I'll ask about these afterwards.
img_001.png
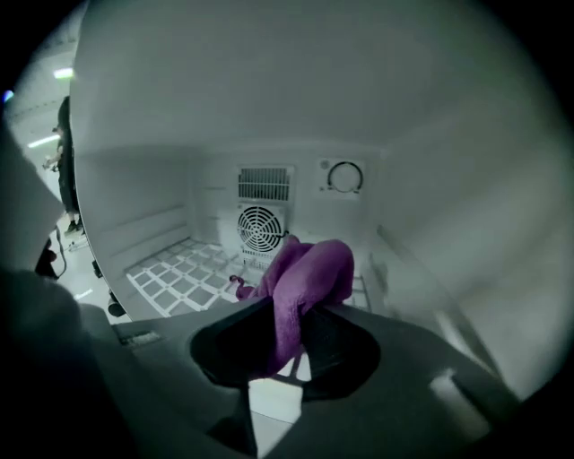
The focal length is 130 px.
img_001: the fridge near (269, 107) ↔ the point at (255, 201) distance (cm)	12.5
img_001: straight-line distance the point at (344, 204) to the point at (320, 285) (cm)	11.7
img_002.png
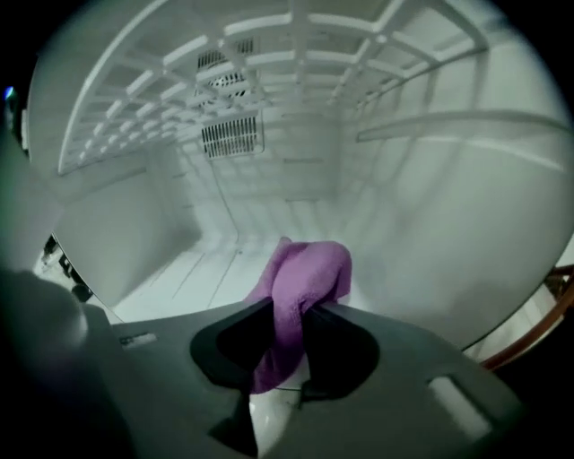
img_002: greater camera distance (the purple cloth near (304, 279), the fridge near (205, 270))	fridge
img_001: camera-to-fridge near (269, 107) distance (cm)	9.8
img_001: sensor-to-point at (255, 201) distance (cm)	19.8
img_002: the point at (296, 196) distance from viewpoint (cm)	19.7
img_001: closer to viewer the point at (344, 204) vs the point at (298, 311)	point at (298, 311)
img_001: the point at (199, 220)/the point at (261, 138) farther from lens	point at (199, 220)
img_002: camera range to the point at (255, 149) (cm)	16.8
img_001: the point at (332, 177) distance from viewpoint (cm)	15.8
